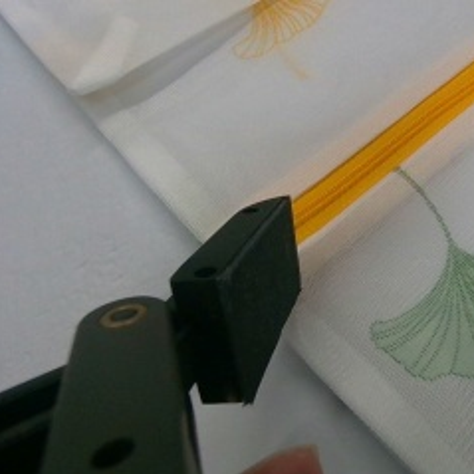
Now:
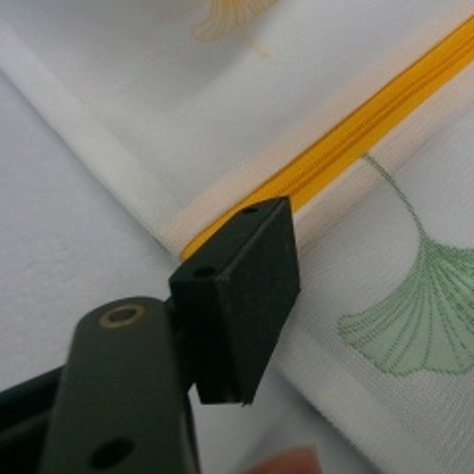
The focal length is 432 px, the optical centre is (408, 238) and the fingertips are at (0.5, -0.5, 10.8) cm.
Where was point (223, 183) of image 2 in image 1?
[264, 193]
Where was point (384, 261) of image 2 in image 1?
[415, 270]
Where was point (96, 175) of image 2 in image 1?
[146, 183]
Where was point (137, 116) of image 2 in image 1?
[186, 129]
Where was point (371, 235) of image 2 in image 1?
[403, 244]
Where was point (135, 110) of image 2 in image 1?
[184, 123]
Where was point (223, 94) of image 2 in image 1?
[264, 109]
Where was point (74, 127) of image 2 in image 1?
[128, 139]
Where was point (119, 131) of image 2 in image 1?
[169, 143]
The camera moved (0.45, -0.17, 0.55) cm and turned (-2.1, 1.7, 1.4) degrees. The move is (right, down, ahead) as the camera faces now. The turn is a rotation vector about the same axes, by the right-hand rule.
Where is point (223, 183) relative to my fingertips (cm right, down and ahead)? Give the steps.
In image 1: (264, 193)
Lens distortion: small
Corrected for the turn = (264, 193) rotated by (2.1, -1.7, -1.4) degrees = (248, 180)
Shift in x = 248 − 223 = 25 px
Pixels from centre = 248 − 408 = -160 px
Depth = (focal length × move right − pixels from centre × move ahead) / shift = (432 × 0.45 − (-160) × 0.55) / 25 = (194.4 − (-88)) / 25 = 282.4 / 25 = 11.3 cm
Right of the camera = (x − centre x) × depth / focal length = (223 − 408) × 11.3 / 432 = -4.8 cm
Down from the camera = (y − centre y) × depth / focal length = (183 − 238) × 11.3 / 432 = -1.4 cm
From the fingertips = (right, down, depth) − fingertips = (-4.8, -1.4, 11.3) − (0.5, -0.5, 10.8) = (-5.3, -0.9, 0.5) cm
Between the fingers? no
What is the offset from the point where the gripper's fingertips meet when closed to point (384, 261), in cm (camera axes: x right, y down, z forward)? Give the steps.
In image 1: (415, 270)
Lens distortion: small
Corrected for the turn = (415, 270) rotated by (2.1, -1.7, -1.4) degrees = (403, 254)
Shift in x = 403 − 384 = 19 px
Pixels from centre = 403 − 408 = -5 px
Depth = (focal length × move right − pixels from centre × move ahead) / shift = (432 × 0.45 − (-5) × 0.55) / 19 = (194.4 − (-2.75)) / 19 = 197.15 / 19 = 10.4 cm
Right of the camera = (x − centre x) × depth / focal length = (384 − 408) × 10.4 / 432 = -0.6 cm
Down from the camera = (y − centre y) × depth / focal length = (261 − 238) × 10.4 / 432 = 0.6 cm
From the fingertips = (right, down, depth) − fingertips = (-0.6, 0.6, 10.4) − (0.5, -0.5, 10.8) = (-1.1, 1.1, -0.4) cm
Between the fingers? yes
